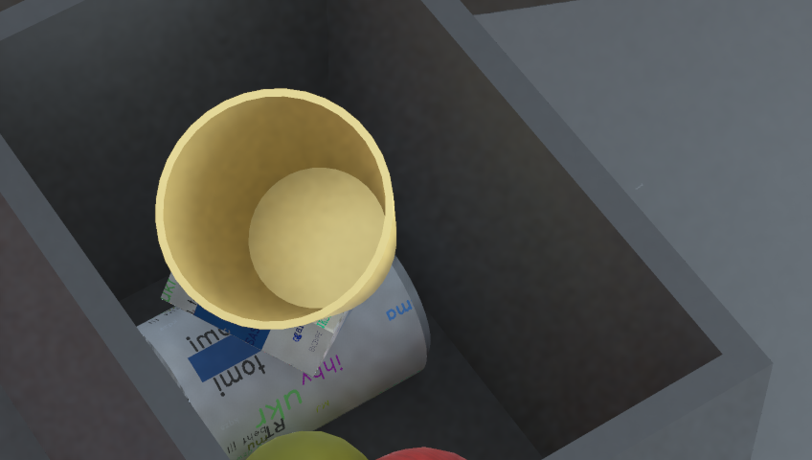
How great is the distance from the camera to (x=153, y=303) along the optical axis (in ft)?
3.954

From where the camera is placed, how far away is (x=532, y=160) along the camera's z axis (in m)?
1.007

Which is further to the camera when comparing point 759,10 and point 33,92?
point 759,10

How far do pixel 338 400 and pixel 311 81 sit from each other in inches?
5.88

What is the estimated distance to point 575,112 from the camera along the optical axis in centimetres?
127.5

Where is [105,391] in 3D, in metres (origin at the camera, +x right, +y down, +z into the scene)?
(-0.115, 0.062, 0.977)

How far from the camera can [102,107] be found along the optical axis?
1.088m

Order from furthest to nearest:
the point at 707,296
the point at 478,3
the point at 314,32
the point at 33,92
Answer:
the point at 478,3
the point at 314,32
the point at 33,92
the point at 707,296

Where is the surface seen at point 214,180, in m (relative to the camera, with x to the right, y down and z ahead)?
(-0.075, -0.019, 0.996)

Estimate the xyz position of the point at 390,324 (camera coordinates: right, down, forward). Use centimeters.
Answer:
(-0.7, 4.1, 111.8)

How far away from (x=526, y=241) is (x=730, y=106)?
26.0cm

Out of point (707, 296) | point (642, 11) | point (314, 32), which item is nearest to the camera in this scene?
point (707, 296)

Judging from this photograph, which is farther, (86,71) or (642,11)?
(642,11)

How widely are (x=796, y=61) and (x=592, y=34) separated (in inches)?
4.09

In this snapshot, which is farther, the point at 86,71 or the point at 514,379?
the point at 514,379

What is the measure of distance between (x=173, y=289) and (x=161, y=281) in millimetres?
163

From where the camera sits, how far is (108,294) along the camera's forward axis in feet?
3.113

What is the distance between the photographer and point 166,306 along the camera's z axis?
1204 mm

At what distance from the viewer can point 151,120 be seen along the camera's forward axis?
3.659ft

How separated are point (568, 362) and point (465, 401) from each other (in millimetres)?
111

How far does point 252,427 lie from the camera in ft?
3.609

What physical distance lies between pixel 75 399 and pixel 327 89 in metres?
0.216

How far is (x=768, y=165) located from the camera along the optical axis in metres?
1.257
